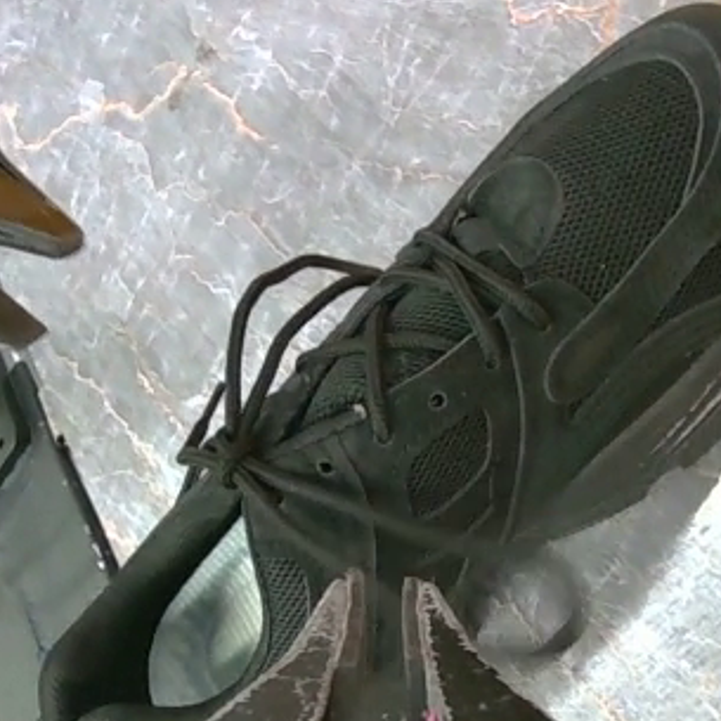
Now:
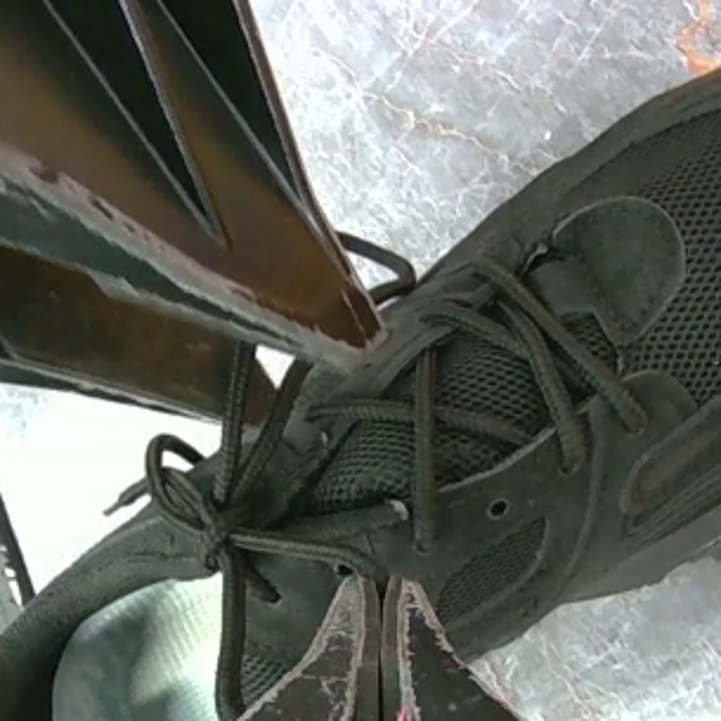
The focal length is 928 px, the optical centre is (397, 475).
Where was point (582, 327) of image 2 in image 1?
[494, 260]
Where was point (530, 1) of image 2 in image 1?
[477, 61]
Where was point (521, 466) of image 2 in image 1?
[449, 365]
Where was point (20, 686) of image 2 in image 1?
[111, 640]
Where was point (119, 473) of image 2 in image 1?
hidden
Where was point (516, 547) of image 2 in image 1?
[465, 438]
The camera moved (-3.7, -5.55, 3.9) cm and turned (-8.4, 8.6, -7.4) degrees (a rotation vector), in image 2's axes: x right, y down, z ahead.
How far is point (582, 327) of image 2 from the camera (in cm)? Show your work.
In image 1: (494, 260)
Lens distortion: small
With the camera's turn undone = (494, 260) rotated by (8.4, -8.6, 7.4) degrees = (393, 119)
Shift in y = 119 − 327 = -208 px
Pixels from centre = 119 − 475 = -356 px
Depth = (focal length × move down − pixels from centre × move ahead) / shift = (928 × (-5.55) − (-356) × 3.9) / (-208) = (-5150.4 − (-1388.4)) / (-208) = -3762 / (-208) = 18.1 cm
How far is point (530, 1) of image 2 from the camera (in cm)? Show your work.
In image 1: (477, 61)
Lens distortion: small
With the camera's turn undone = (477, 61) rotated by (8.4, -8.6, 7.4) degrees = (404, -105)
Shift in x = 404 − 530 = -126 px
Pixels from centre = 404 − 397 = 7 px
Depth = (focal length × move right − pixels from centre × move ahead) / shift = (928 × (-3.7) − 7 × 3.9) / (-126) = (-3433.6 − 27.3) / (-126) = -3460.9 / (-126) = 27.5 cm
